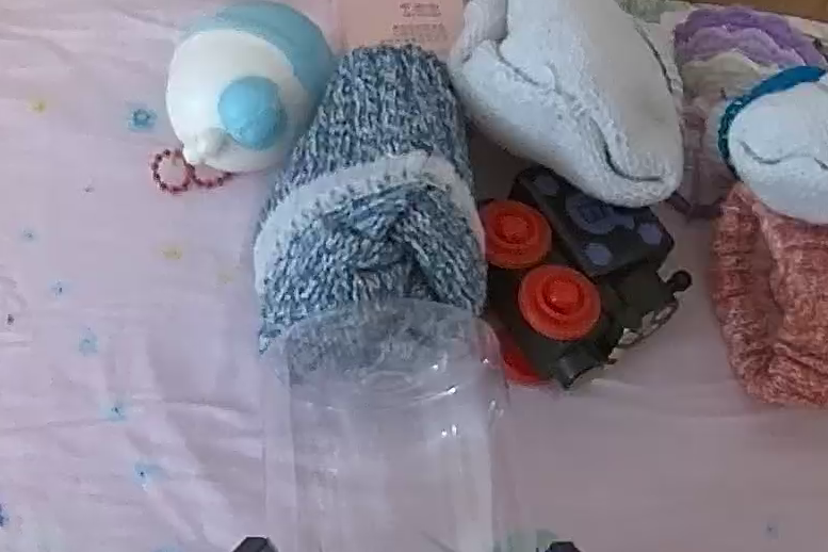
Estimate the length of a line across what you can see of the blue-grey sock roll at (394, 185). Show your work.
Actual size: about 4.6 cm
Opposite edges: (264, 206), (470, 174)
Apparent size = sqrt((470 - 264)^2 + (206 - 174)^2) = 208 px
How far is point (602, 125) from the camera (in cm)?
16.9
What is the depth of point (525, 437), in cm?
19.2
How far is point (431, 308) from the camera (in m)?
0.16
